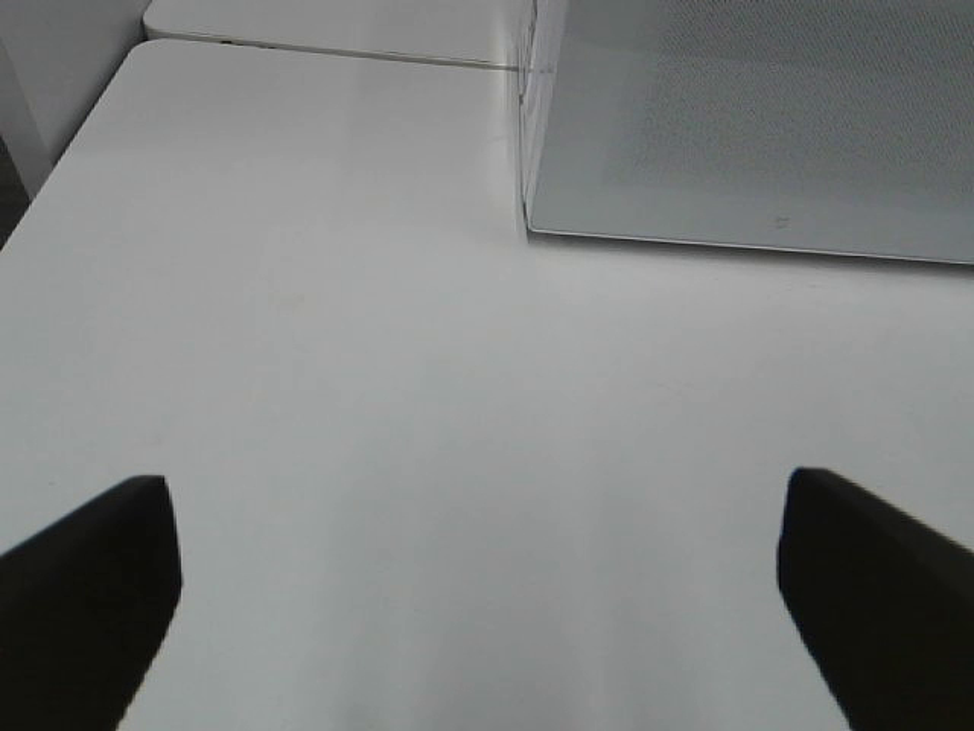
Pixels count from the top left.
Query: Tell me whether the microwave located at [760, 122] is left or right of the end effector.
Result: Right!
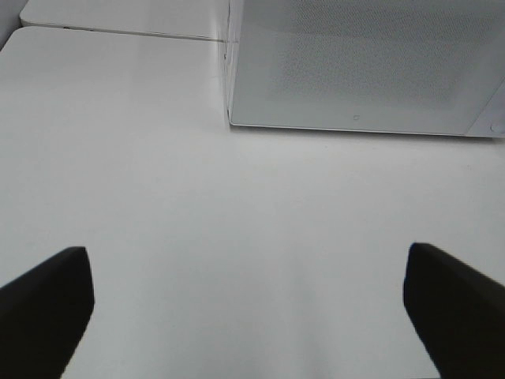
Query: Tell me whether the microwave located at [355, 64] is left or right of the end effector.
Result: Right!
